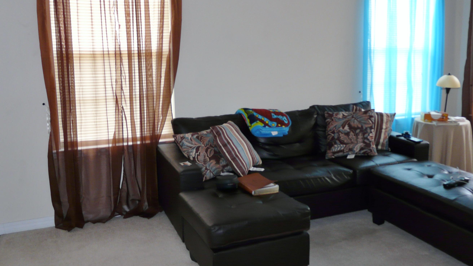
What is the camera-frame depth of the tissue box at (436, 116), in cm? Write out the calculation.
Opposite edges: (420, 116), (448, 115)
True size across the view ~ 26.0 cm
Size in pixels = sqrt((448 - 420)**2 + (116 - 115)**2) = 28 px
Focal length ~ 440 px
Distance from the camera = focal length * true size / size in pixels = 440 * 26.0 / 28 = 408.6 cm
